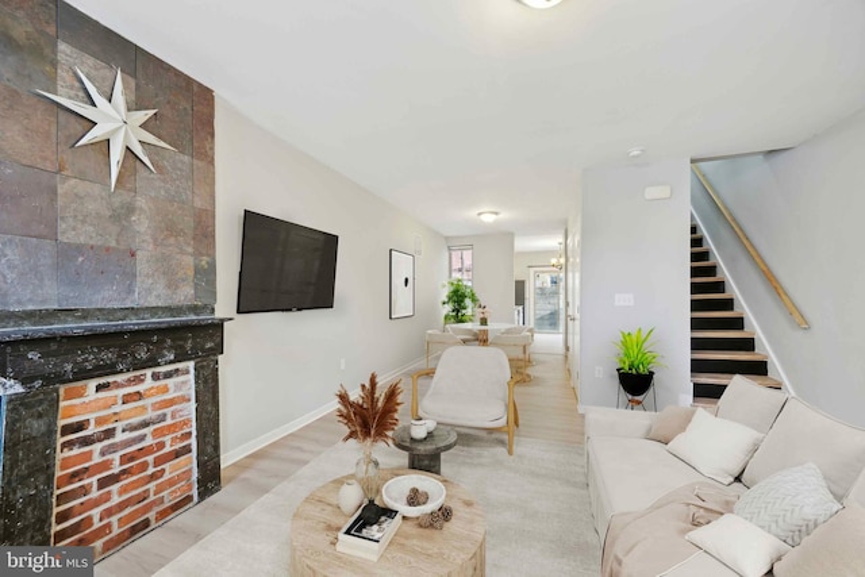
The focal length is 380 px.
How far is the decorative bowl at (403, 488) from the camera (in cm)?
170.2
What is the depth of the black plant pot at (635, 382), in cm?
345.1
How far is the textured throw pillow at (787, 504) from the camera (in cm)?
126.9
